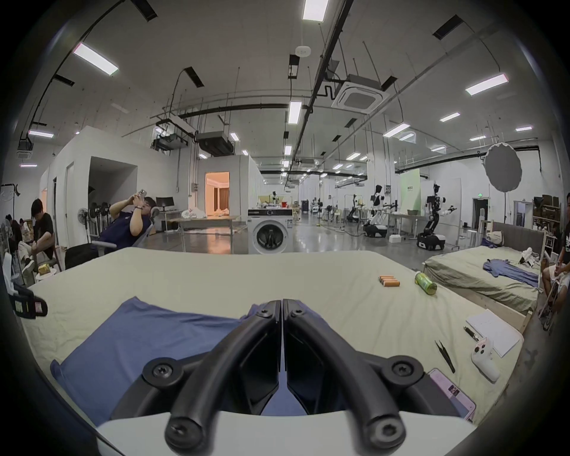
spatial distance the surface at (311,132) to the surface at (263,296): 9.6 metres
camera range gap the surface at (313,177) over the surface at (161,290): 7.6 metres
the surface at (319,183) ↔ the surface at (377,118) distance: 4.3 metres
